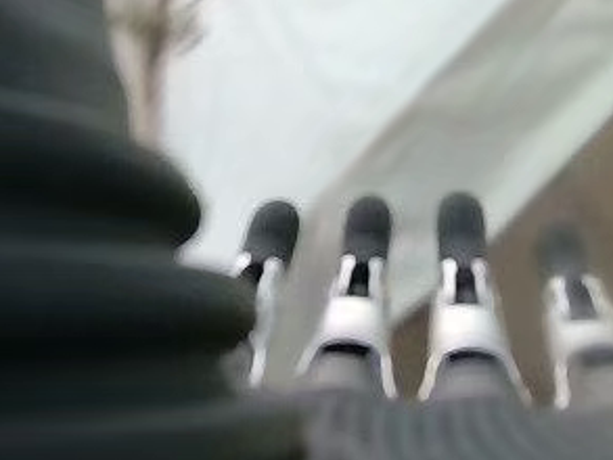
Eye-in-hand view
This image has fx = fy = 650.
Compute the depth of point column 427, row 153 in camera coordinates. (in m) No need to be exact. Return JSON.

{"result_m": 0.61}

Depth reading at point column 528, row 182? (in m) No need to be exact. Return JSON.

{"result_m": 0.62}

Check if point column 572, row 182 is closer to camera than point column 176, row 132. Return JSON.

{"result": true}

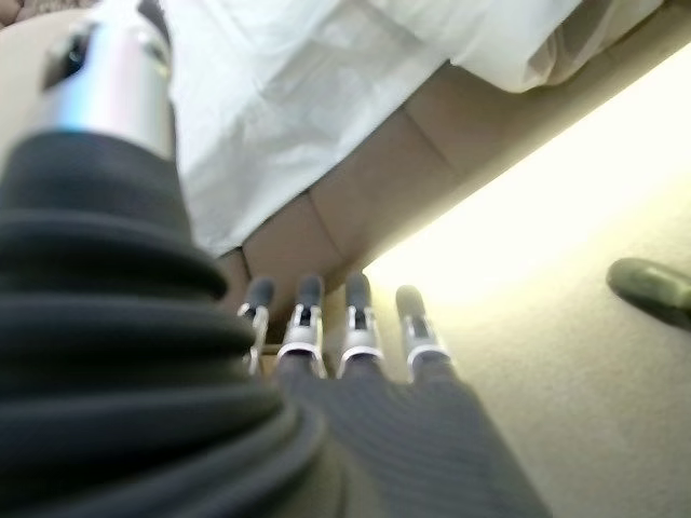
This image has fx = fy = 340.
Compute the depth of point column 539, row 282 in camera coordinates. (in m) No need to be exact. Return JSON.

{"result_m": 0.53}

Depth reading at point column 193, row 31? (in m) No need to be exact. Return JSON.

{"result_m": 0.66}

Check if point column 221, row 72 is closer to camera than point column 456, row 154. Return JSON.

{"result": false}

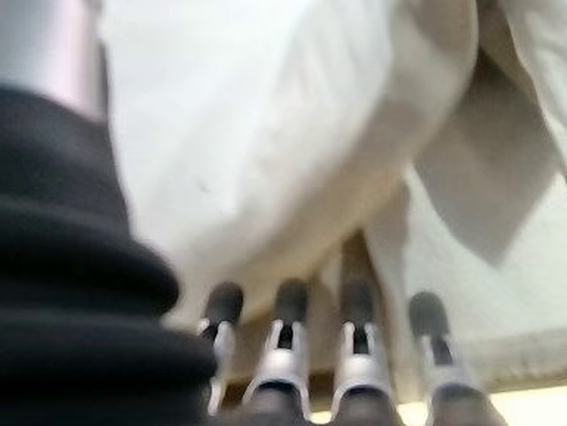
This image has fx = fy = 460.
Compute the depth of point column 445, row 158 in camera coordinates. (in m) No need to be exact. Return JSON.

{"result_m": 0.45}

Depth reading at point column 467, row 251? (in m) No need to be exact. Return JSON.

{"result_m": 0.42}

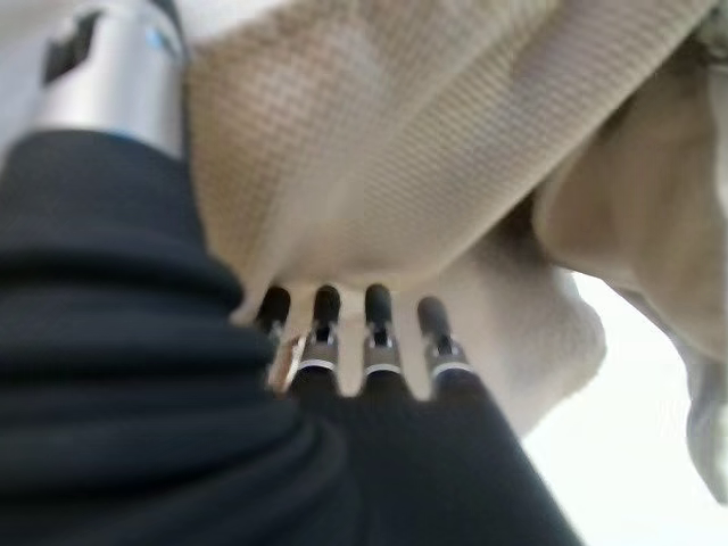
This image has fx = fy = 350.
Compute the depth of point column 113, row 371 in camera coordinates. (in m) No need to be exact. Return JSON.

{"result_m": 0.05}

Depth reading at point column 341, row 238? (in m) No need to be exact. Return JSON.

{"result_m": 0.13}

